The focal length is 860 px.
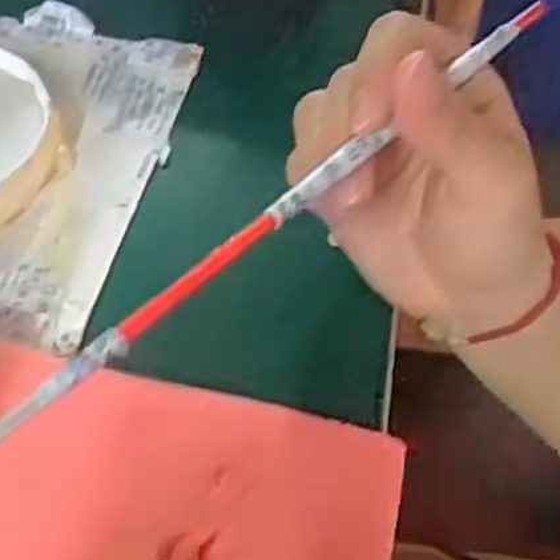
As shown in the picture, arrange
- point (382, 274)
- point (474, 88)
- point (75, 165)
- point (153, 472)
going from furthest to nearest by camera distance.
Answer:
point (75, 165) > point (382, 274) > point (474, 88) > point (153, 472)

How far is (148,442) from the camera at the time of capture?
0.265m

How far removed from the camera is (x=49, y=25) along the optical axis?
0.442 metres

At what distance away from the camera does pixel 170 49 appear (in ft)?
1.416

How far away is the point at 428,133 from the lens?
26.8 centimetres

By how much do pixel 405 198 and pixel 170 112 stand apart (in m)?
0.151

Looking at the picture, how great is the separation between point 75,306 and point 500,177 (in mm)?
159

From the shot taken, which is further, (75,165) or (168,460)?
(75,165)

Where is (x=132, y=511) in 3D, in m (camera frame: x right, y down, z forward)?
(-0.045, 0.071, 0.257)

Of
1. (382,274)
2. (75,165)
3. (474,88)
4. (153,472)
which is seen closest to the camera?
(153,472)

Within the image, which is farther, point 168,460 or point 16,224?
point 16,224

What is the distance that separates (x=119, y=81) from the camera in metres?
0.419

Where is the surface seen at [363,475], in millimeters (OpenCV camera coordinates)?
(26, 62, 272)

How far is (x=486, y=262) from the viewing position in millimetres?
304

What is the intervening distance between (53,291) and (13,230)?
3.7 centimetres

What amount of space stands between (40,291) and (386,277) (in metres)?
0.133

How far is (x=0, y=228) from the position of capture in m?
0.345

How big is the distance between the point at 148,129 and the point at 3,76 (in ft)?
0.241

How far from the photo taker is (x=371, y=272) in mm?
328

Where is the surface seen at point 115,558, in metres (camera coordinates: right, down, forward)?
(-0.050, 0.084, 0.251)

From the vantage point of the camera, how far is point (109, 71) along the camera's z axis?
42.2 cm

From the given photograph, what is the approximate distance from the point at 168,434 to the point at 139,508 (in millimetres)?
25
